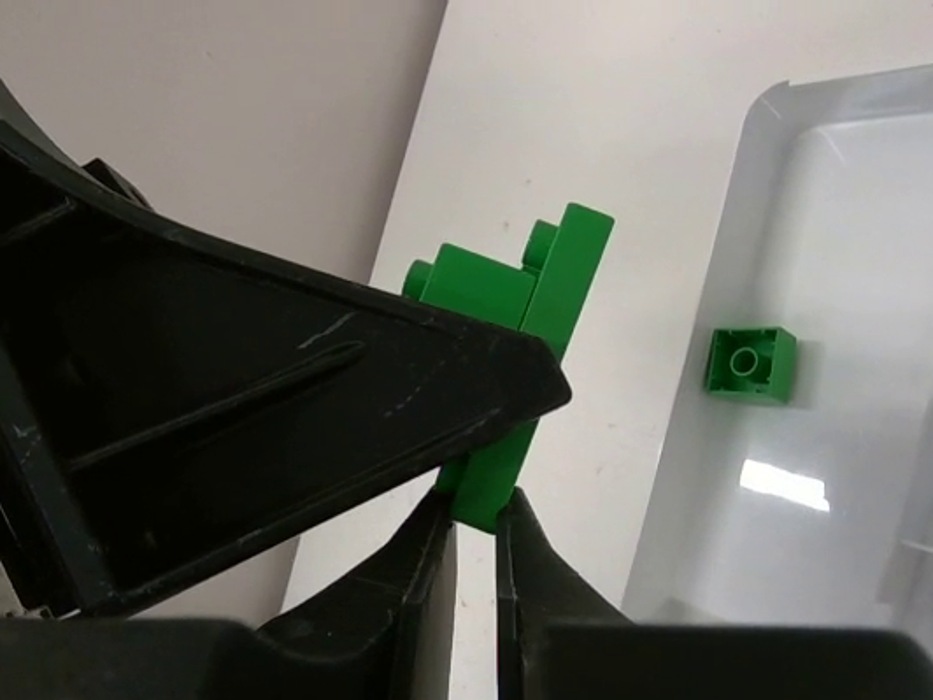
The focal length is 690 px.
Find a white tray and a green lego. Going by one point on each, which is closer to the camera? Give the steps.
White tray: pixel (884, 500), depth ≈ 28.1 cm
Green lego: pixel (753, 360), depth ≈ 32.3 cm
Compare the depths: 28.1 < 32.3
Closer to the camera: white tray
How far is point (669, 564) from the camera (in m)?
0.34
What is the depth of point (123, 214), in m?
0.11
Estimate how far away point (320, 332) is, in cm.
11.7
